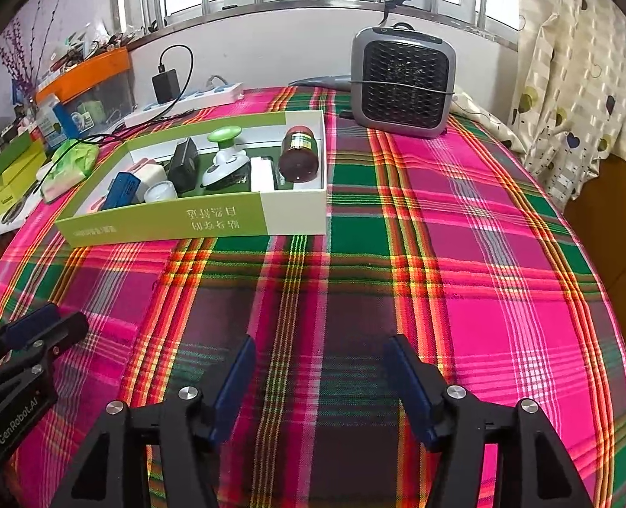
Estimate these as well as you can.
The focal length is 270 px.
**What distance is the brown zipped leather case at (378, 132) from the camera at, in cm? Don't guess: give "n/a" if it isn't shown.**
n/a

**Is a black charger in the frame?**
yes

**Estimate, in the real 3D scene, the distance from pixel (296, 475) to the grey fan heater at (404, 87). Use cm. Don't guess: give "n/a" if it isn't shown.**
I get 33.2cm.

